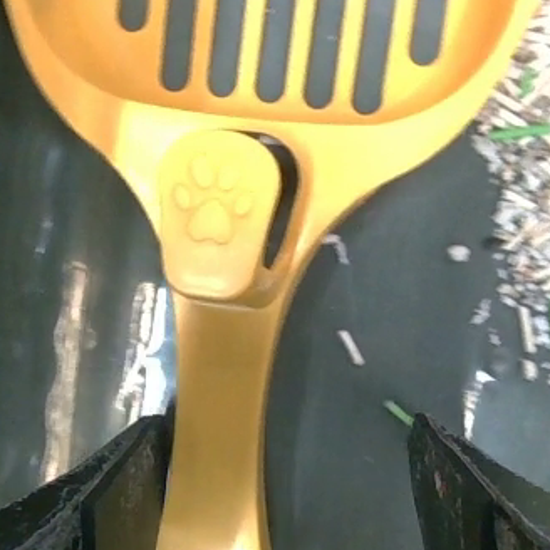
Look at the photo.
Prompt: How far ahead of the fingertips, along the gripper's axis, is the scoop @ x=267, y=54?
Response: About 5.9 cm

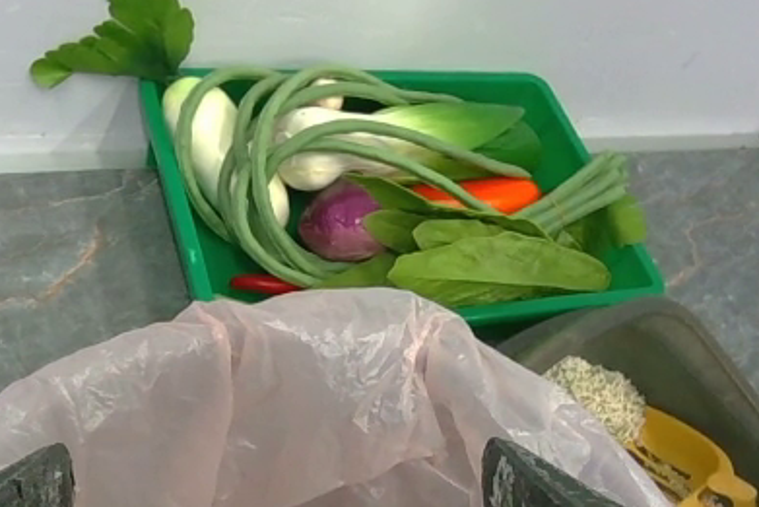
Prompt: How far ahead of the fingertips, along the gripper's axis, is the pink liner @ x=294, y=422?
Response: About 5.6 cm

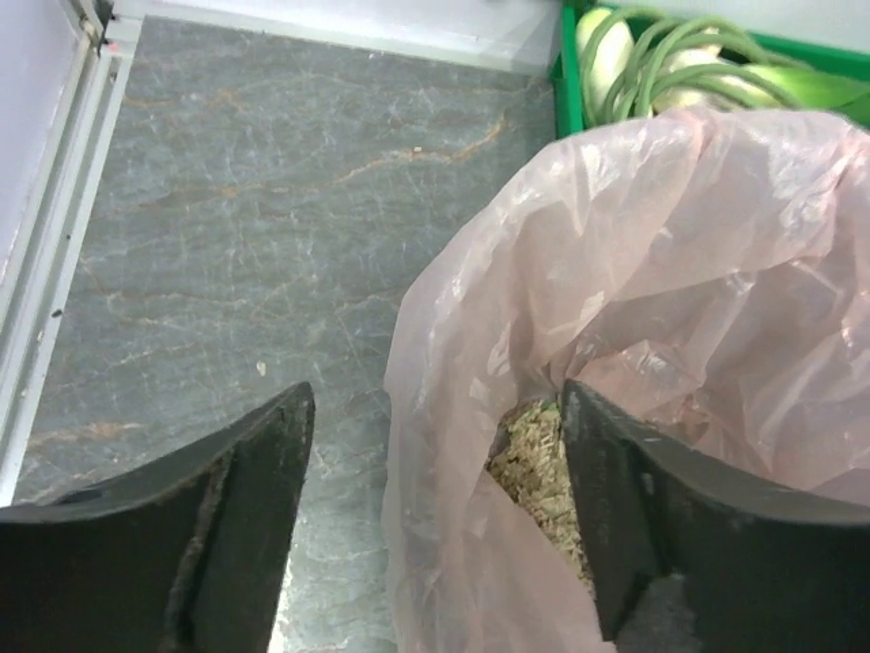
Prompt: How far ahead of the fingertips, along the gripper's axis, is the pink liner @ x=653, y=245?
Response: About 7.7 cm

